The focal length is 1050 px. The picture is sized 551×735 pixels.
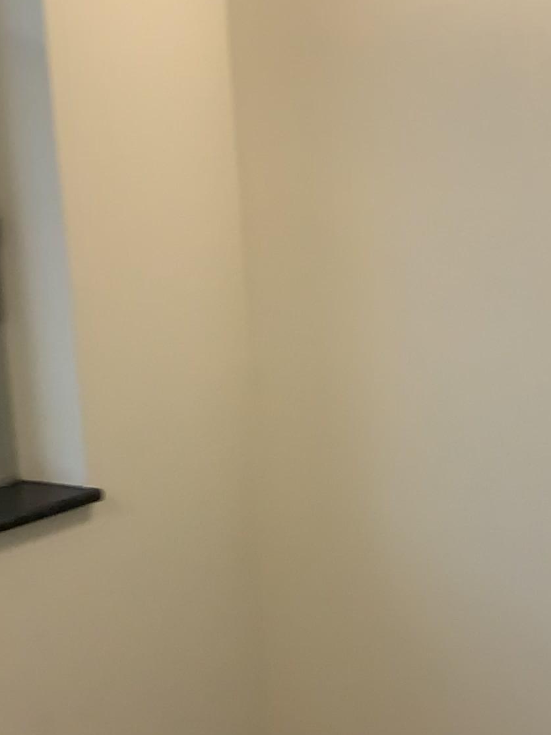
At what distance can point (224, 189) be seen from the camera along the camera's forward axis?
2.74 meters

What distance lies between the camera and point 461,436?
2.47 meters

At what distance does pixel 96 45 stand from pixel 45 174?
1.05ft

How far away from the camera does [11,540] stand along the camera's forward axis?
216 cm

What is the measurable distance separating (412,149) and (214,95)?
0.57 metres

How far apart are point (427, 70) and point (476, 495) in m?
0.98

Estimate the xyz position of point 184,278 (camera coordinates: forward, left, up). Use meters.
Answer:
(2.62, 0.23, 0.22)

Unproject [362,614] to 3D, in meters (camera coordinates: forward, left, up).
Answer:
(2.70, -0.23, -0.64)

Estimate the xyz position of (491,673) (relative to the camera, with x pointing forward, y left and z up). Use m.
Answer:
(2.50, -0.52, -0.73)

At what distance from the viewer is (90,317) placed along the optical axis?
2346 mm

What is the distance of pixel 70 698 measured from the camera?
232cm

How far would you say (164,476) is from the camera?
259 centimetres

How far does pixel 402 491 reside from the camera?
8.47 feet

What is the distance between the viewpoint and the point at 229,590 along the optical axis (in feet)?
9.21

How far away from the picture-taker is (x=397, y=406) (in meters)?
2.56
